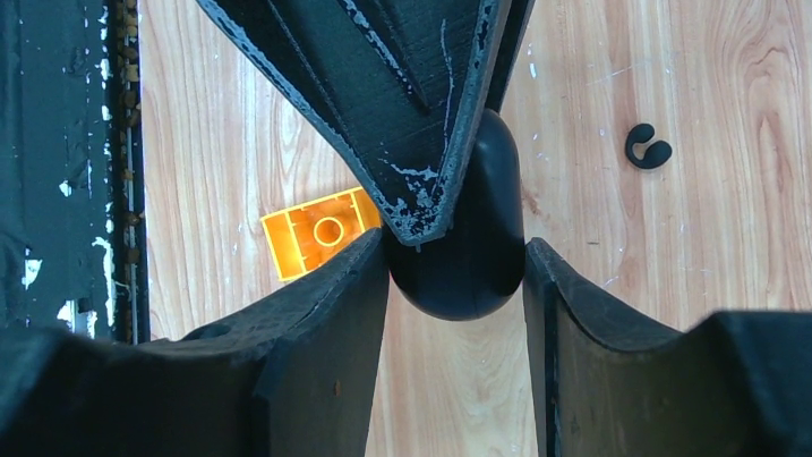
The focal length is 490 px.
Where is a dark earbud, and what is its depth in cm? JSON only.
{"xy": [658, 153], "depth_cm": 27.7}
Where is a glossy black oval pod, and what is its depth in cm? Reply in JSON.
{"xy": [458, 273], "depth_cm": 12.7}
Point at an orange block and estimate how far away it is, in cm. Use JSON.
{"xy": [312, 228], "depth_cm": 22.2}
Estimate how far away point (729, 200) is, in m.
0.29
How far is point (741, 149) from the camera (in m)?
0.30
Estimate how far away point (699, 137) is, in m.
0.29
